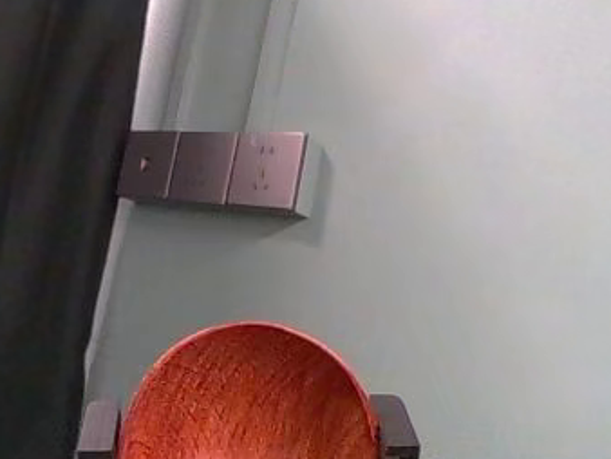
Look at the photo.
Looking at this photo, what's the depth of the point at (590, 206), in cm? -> Around 65.5 cm
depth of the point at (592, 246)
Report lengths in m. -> Around 0.649 m
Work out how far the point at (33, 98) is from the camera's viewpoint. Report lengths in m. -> Around 0.820 m
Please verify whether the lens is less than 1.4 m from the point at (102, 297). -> Yes
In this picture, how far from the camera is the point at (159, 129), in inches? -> Around 35.2 in
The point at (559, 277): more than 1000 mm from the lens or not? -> No
